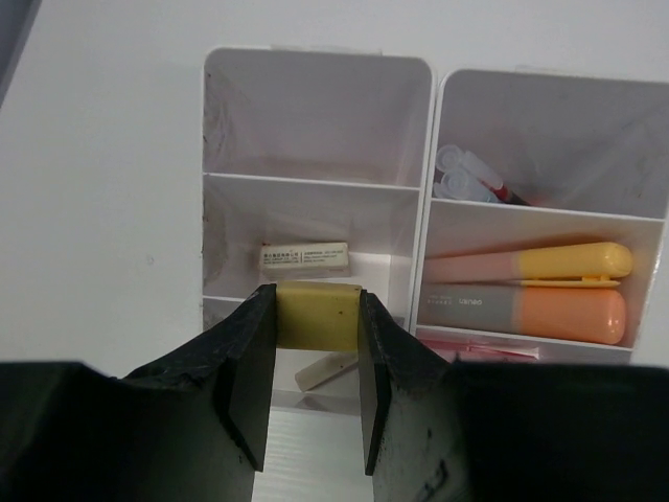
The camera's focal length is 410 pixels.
the white organiser at column 314, row 115 left/right from fingers = 5 mm left
the white organiser at column 314, row 115 along-axis offset from fingertips = 99 mm
